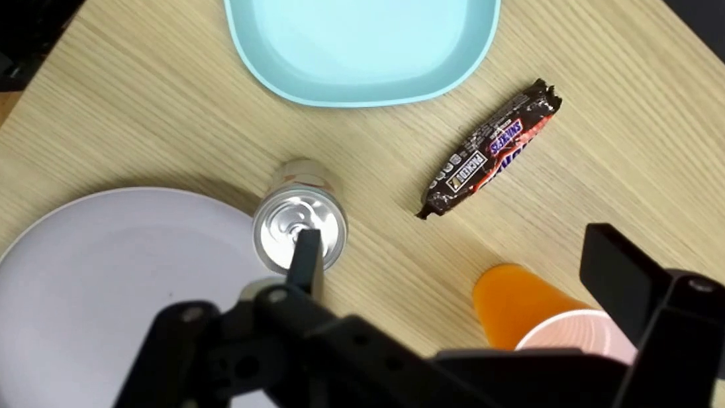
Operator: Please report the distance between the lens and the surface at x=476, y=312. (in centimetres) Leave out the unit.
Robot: 42.0
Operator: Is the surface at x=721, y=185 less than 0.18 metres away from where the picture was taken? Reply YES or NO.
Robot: NO
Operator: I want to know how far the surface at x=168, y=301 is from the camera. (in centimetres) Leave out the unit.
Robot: 38.7
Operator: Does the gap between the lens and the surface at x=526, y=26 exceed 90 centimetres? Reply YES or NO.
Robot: NO
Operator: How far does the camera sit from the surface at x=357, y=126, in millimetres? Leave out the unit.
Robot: 371
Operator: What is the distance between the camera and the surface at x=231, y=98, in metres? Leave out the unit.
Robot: 0.357
